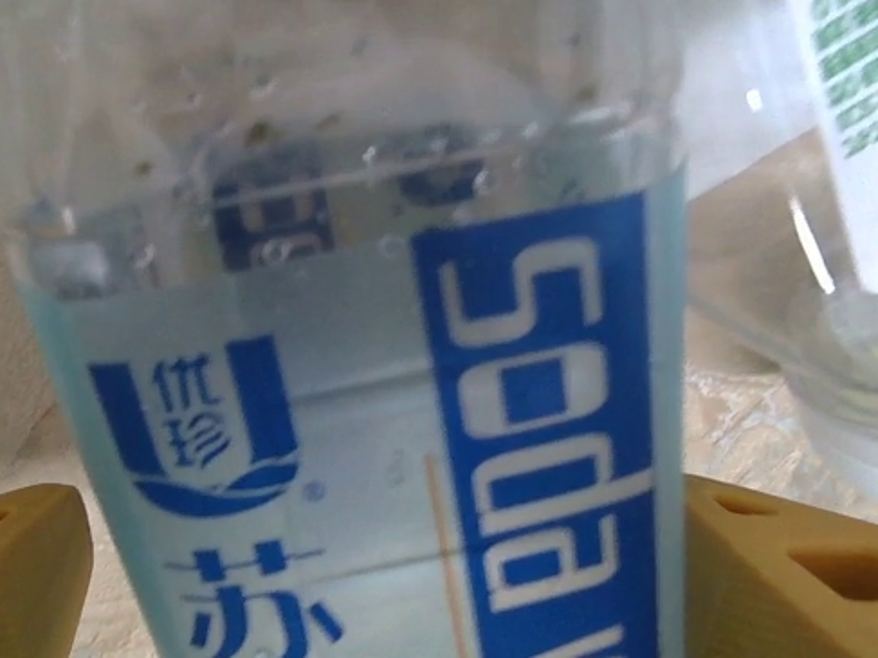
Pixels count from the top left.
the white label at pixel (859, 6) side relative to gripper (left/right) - right
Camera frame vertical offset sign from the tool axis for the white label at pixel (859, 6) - up
